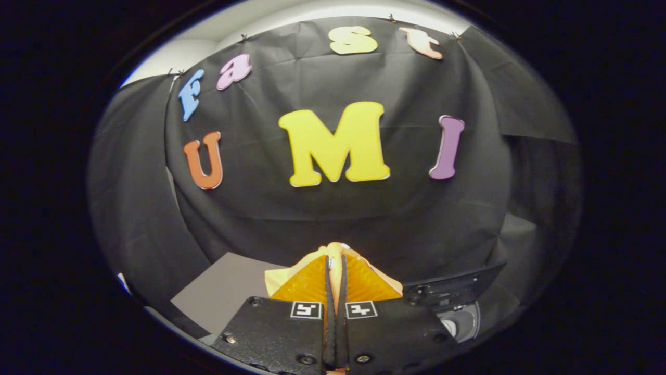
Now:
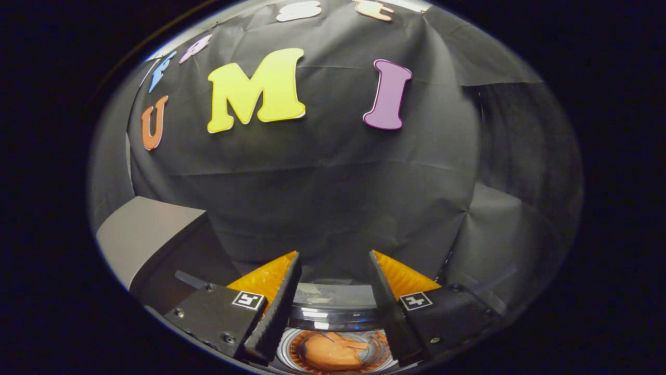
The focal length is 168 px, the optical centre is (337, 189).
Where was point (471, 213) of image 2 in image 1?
[501, 237]
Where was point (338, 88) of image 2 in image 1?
[411, 148]
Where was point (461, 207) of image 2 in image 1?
[494, 233]
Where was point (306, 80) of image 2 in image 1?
[388, 141]
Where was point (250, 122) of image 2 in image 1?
[338, 180]
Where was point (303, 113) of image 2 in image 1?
[387, 175]
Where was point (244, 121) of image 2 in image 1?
[333, 179]
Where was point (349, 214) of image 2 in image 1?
[411, 244]
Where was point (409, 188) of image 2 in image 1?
[456, 222]
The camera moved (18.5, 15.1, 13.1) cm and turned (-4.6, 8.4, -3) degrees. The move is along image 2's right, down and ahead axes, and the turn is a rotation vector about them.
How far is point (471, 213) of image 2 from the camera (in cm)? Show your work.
Same point in image 1: (501, 237)
Lens distortion: too large to triangulate
Estimated depth ≈ 44.2 cm
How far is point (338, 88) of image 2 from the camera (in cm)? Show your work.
Same point in image 1: (411, 148)
Lens distortion: too large to triangulate
Estimated depth ≈ 41.6 cm
